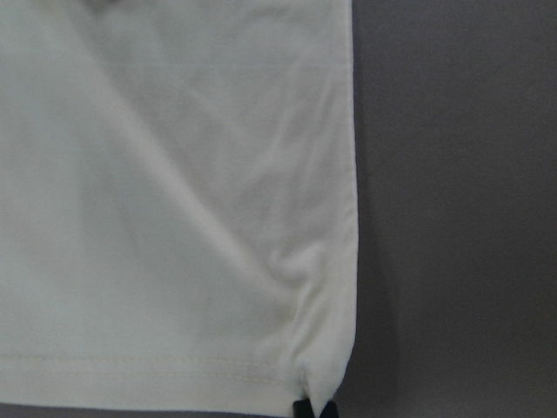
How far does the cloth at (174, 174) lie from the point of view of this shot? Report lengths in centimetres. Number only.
16
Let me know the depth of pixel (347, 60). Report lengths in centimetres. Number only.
15
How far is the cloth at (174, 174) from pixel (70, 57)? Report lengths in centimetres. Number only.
6
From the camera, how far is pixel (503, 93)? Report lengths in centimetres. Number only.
15
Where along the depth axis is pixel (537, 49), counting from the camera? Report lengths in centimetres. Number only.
14
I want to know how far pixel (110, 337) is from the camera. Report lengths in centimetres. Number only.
16
